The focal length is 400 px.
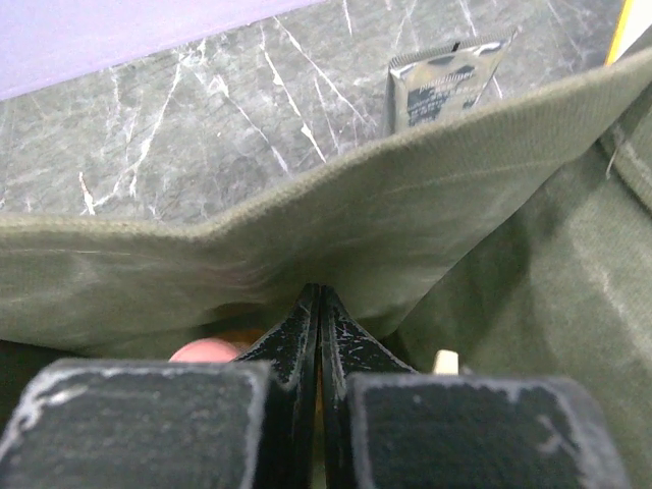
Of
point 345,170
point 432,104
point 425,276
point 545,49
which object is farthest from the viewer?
point 545,49

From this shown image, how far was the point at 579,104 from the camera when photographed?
0.244 feet

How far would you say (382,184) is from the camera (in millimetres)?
85

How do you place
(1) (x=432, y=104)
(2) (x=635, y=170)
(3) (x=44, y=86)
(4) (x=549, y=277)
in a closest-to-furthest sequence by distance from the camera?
(2) (x=635, y=170)
(4) (x=549, y=277)
(1) (x=432, y=104)
(3) (x=44, y=86)

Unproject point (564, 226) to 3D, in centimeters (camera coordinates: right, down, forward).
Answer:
(6.9, -0.6, 11.4)

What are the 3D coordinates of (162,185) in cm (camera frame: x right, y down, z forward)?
(-15.7, -5.9, 38.3)

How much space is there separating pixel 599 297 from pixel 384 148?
82mm

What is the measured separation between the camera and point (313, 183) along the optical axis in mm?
68

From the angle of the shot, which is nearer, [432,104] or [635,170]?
[635,170]

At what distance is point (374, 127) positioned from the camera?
1.370 feet

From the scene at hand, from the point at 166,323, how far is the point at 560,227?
154 mm

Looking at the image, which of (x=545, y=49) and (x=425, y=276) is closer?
(x=425, y=276)

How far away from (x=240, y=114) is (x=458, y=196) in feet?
1.17

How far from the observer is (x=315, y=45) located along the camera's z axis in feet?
1.48

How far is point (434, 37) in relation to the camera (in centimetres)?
46.6

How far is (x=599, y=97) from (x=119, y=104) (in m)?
0.45

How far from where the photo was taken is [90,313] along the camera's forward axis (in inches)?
5.32

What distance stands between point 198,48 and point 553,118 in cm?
45.7

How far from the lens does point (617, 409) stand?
11.0cm

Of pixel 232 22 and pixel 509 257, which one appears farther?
pixel 232 22

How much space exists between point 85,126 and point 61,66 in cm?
7.1

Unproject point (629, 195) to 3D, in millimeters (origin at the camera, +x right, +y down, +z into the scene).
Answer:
(74, -13, 95)

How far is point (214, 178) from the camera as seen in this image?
38.8cm
